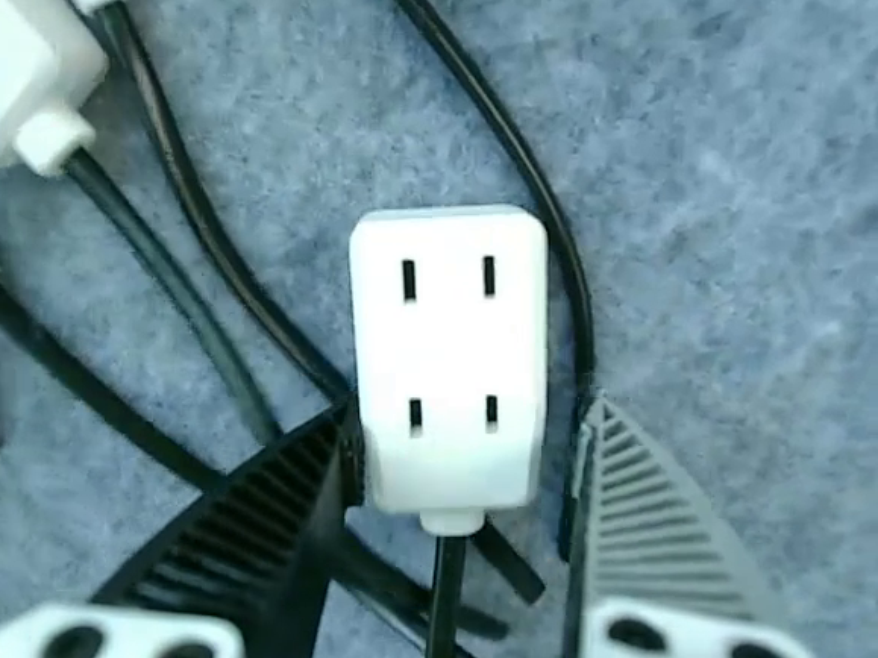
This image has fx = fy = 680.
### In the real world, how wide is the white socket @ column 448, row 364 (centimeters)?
3.1

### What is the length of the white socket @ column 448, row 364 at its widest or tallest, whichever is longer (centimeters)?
5.8

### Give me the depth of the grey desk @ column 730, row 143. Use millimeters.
109

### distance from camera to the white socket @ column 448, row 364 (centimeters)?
11.0

